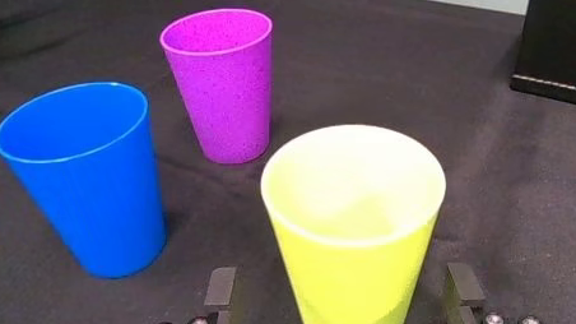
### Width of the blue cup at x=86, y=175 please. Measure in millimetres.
About 57 mm.

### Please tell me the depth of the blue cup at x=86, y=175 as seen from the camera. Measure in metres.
About 0.199 m.

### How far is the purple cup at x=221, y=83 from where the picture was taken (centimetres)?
About 27.3 cm.

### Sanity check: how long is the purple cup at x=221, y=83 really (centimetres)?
About 9.6 cm.

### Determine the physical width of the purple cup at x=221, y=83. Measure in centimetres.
About 5.4 cm.

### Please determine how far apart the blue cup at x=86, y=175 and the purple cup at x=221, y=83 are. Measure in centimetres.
About 9.6 cm.

